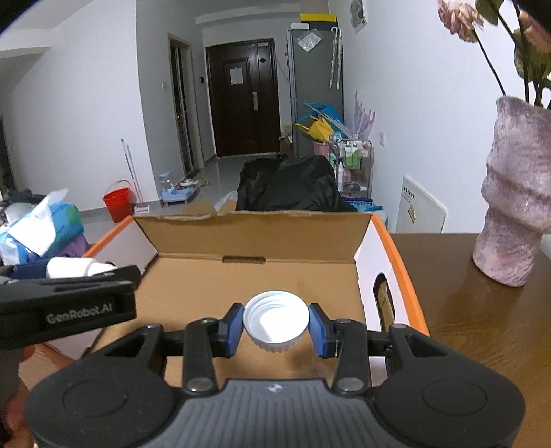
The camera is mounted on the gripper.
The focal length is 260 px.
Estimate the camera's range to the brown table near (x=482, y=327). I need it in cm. around 20.2 cm
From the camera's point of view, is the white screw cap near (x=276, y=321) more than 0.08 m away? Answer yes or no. yes
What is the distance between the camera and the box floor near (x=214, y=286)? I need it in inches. around 11.7 in
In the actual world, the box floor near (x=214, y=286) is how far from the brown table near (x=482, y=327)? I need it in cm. around 31.6 cm
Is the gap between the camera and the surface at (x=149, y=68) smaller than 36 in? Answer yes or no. no
